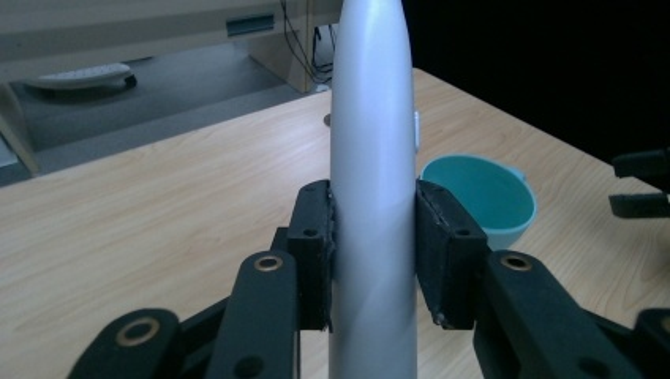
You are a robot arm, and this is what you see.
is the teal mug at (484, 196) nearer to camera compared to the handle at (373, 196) No.
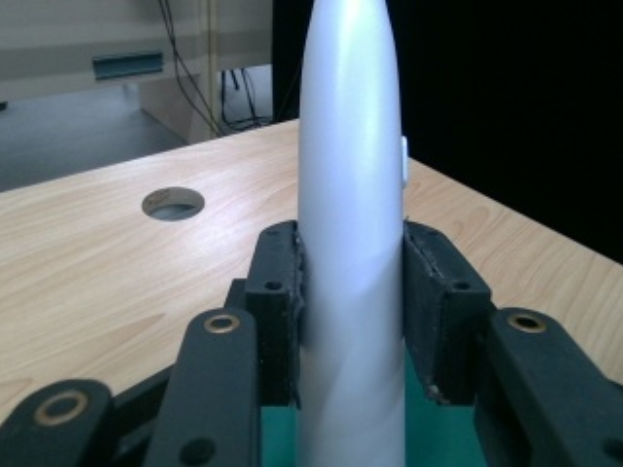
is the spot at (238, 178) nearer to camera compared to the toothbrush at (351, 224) No.
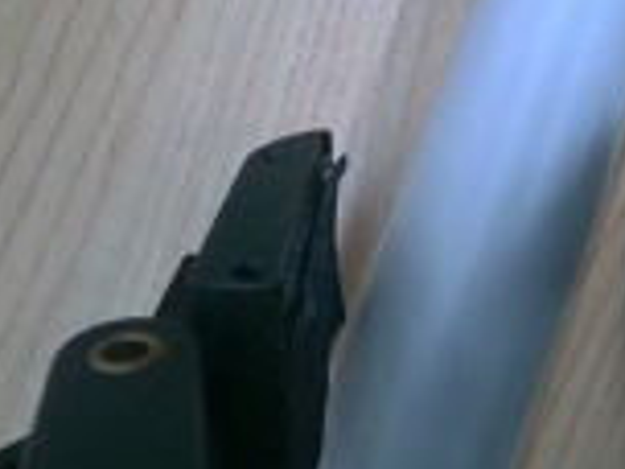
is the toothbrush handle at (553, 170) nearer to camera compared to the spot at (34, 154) Yes.
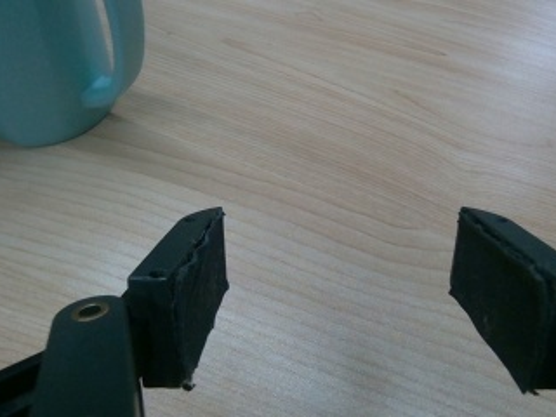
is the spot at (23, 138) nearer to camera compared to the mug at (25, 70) No.
